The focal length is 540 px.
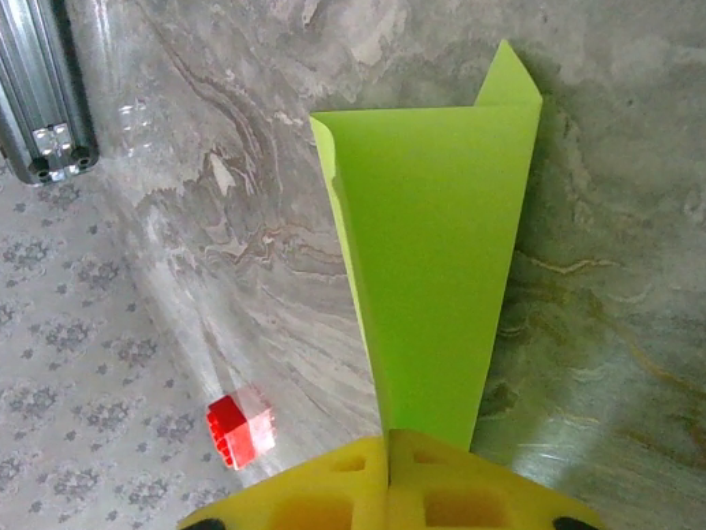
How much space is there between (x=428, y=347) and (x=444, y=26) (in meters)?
0.063

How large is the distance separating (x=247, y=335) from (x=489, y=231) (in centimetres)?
23.5

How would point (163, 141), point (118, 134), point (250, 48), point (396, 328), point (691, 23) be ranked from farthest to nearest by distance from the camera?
point (118, 134) > point (163, 141) > point (250, 48) > point (396, 328) > point (691, 23)

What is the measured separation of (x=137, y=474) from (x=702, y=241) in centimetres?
77.2

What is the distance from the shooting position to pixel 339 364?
0.677 ft

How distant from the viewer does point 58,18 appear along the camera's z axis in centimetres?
34.1

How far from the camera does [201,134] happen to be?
22.7 cm

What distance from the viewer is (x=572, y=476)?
115 mm

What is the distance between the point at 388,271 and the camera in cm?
10.5

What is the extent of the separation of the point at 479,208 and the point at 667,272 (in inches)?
1.23

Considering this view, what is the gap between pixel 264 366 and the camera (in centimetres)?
31.0

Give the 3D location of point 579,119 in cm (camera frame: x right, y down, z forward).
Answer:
(3.4, -2.2, 7.8)

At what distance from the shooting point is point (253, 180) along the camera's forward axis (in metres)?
0.199

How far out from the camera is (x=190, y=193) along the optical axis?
0.280 meters

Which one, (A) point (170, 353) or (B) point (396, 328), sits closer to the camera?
(B) point (396, 328)

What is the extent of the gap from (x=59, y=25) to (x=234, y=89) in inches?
9.50

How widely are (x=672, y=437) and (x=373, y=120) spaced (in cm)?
7.6

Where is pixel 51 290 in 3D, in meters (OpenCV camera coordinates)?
(-0.381, 0.032, 0.693)

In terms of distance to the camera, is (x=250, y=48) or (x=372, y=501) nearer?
(x=372, y=501)

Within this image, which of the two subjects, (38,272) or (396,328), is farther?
(38,272)

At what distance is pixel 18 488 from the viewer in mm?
656

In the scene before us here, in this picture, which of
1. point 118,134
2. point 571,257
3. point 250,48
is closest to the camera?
point 571,257

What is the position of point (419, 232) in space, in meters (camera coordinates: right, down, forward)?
(0.013, -0.006, 0.099)
